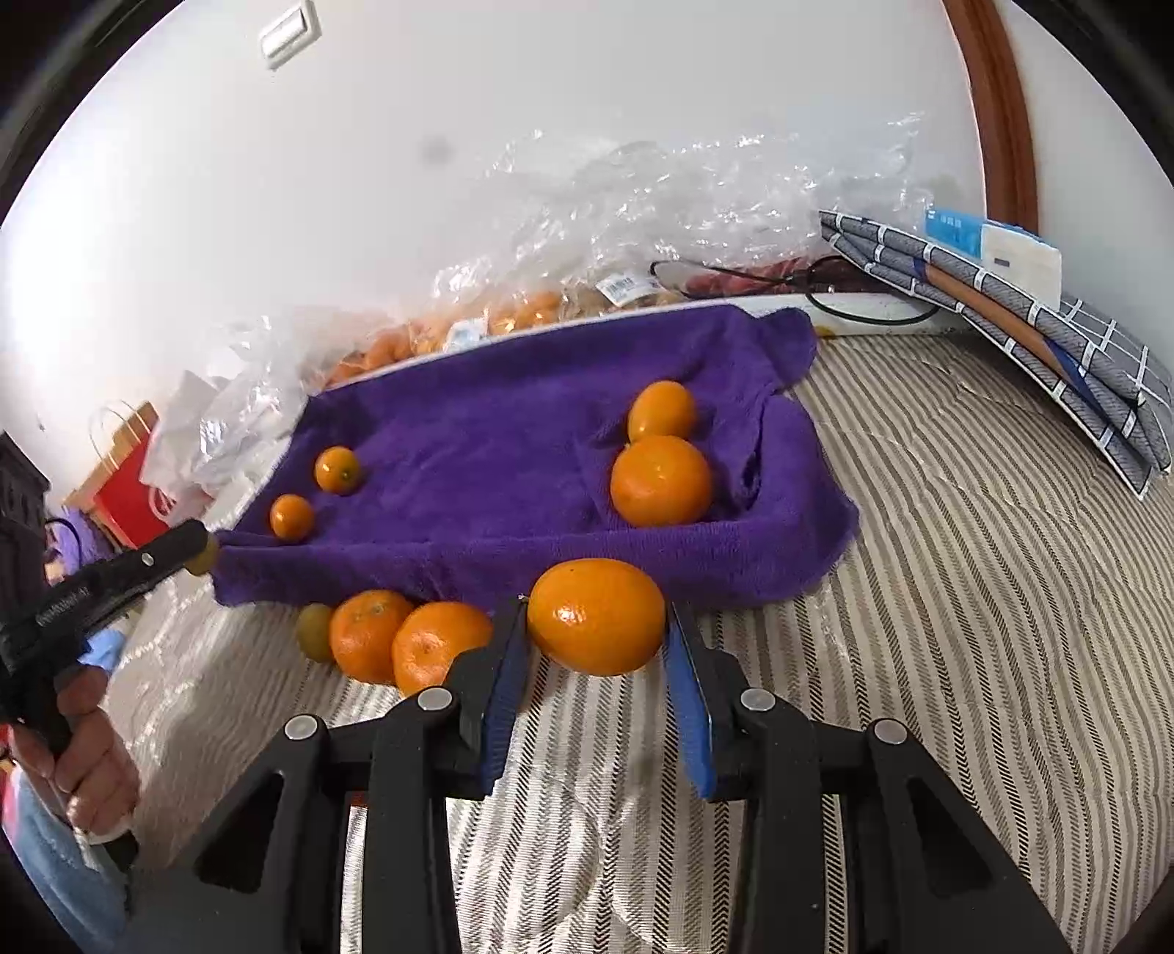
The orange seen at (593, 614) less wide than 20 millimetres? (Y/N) N
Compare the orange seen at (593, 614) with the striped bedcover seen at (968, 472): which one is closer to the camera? orange
